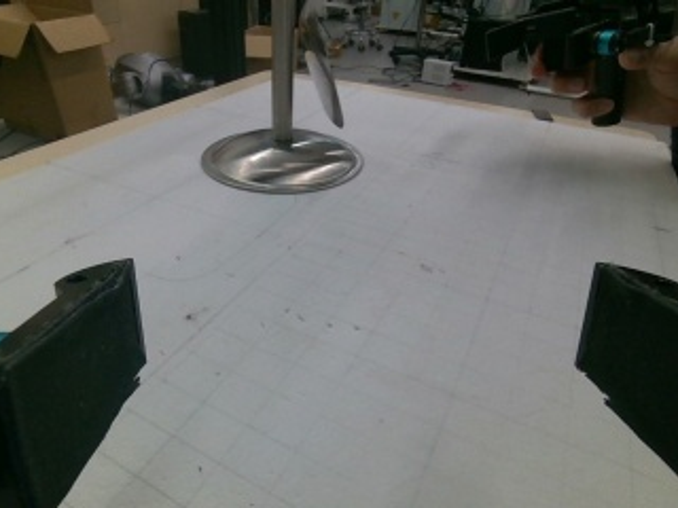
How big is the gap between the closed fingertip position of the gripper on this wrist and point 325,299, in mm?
154

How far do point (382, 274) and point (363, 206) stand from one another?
0.091m

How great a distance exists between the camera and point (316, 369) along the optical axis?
0.222m

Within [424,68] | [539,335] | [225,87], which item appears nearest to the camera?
[539,335]

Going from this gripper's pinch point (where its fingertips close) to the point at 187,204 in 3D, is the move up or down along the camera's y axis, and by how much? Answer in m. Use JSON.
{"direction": "up", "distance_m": 0.046}

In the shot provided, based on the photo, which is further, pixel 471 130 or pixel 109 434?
pixel 471 130

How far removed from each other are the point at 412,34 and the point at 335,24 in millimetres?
630

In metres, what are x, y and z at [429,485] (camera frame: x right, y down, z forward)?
(0.034, 0.089, 0.178)

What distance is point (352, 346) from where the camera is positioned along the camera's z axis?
237 millimetres

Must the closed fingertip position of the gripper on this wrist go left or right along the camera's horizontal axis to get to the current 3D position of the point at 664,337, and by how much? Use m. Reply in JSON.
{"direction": "right", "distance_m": 0.046}

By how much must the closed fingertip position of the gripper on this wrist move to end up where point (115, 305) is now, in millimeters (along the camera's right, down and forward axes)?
(-44, 2, -32)

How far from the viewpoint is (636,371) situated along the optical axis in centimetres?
7.7

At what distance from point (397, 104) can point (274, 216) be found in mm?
343

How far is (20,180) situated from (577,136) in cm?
57.7

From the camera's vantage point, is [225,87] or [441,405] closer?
[441,405]

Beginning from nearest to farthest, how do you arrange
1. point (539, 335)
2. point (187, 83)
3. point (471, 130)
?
point (539, 335) < point (471, 130) < point (187, 83)

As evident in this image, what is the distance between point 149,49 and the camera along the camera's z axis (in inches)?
103.93

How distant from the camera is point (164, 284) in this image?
26.7cm

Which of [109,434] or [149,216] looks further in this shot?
[149,216]

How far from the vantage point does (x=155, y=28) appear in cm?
263.6

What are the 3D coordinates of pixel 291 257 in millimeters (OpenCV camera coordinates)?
(-32, 2, 301)

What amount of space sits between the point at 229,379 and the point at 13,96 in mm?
2351

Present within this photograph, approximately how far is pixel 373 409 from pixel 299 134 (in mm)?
339

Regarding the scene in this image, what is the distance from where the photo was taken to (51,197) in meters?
0.346

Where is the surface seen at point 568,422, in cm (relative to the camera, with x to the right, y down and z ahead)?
(10.1, 7.4, 20.8)

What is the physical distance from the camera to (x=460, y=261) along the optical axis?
0.310m

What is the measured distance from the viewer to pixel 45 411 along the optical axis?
0.061 meters
